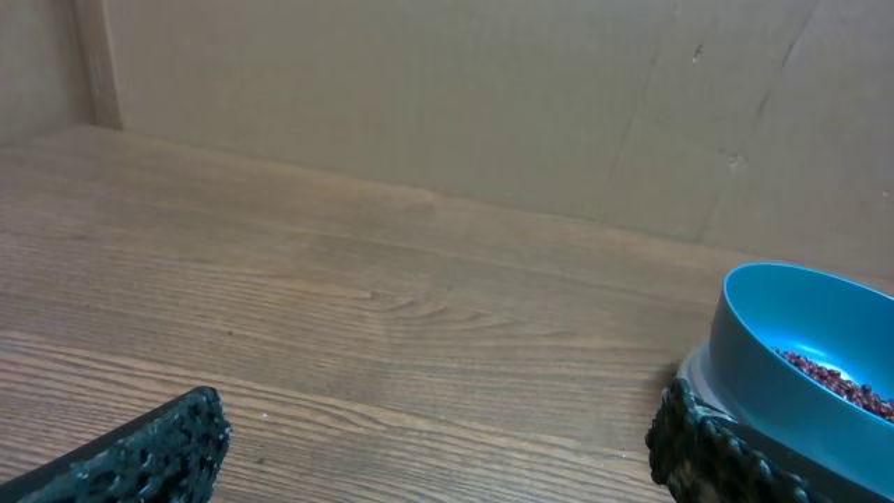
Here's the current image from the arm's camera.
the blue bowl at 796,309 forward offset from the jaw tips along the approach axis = 0.228m
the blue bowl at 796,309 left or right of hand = right
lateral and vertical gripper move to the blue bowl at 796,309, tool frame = right 0.274m, then down 0.123m
